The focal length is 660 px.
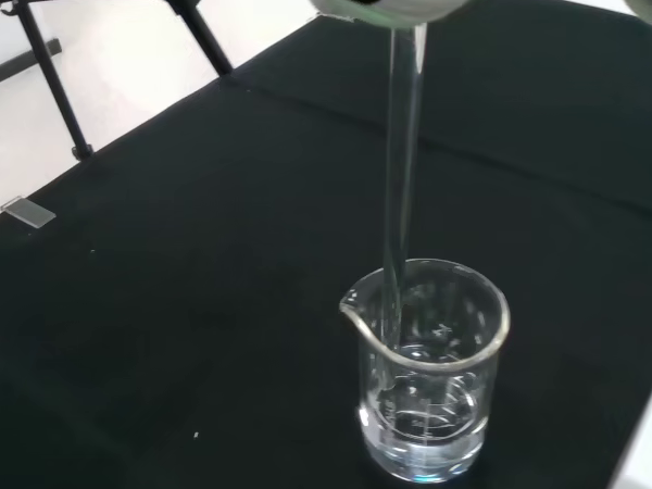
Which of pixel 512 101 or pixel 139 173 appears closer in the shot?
pixel 139 173

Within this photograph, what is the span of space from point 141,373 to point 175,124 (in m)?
0.280

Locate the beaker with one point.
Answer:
[430,379]

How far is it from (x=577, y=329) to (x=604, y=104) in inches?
10.92

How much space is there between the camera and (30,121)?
6.415 ft

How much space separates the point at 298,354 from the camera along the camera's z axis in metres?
0.397

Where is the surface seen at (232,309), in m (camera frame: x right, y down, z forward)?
(-0.061, 0.042, 0.428)

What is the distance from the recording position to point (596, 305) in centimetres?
41.6

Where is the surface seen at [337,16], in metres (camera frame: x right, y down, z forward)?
(0.013, -0.258, 0.757)

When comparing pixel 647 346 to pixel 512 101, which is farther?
pixel 512 101

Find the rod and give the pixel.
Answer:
[401,163]

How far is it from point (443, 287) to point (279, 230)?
19.3cm

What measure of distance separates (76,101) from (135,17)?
58.1 centimetres

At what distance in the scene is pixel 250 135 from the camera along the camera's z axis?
1.910ft

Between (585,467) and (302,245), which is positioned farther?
(302,245)

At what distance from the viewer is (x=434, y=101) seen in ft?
2.007

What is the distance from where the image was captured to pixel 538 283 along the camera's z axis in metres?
0.433

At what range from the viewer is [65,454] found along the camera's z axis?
354 millimetres

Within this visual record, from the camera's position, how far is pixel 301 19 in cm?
228.2
